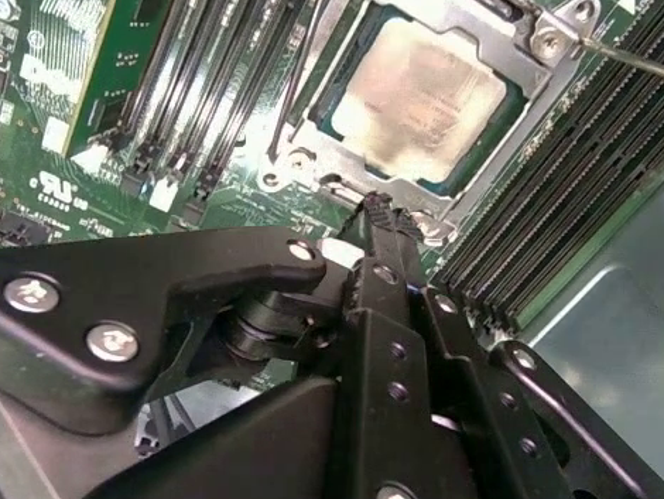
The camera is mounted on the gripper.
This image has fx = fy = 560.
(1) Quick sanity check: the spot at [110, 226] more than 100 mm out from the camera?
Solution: yes
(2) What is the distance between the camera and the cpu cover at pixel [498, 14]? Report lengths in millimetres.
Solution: approx. 160 mm
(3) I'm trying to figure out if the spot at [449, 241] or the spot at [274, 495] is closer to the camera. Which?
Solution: the spot at [274, 495]
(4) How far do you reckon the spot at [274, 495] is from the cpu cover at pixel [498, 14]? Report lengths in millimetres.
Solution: approx. 146 mm
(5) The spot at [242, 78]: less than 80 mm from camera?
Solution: no
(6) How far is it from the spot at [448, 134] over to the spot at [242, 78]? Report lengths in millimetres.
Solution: approx. 66 mm
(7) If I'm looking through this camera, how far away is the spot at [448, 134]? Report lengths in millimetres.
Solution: approx. 177 mm
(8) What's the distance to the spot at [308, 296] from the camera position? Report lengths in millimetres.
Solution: approx. 112 mm
